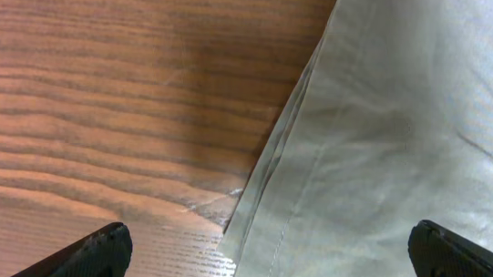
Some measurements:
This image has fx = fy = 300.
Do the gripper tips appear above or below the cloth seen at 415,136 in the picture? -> Below.
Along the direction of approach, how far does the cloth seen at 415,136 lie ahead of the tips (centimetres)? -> 6.7 centimetres.
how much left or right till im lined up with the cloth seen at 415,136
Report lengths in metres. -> Right: 0.076 metres.
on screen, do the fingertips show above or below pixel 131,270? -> Above.
